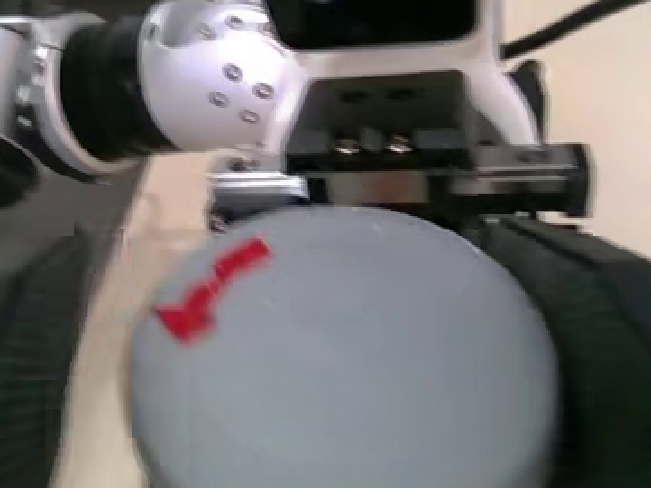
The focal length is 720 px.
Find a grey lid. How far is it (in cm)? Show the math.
Location: (361, 402)
Opposite edges: (132, 381), (554, 381)
Apparent size = 554 − 132 = 422 px
Physical size ≈ 4.5 cm
Depth = focal length × physical size / apparent size = 720 × 4.5 / 422 = 7.7 cm
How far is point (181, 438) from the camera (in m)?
0.072
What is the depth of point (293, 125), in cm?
14.9
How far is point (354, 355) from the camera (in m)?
0.076
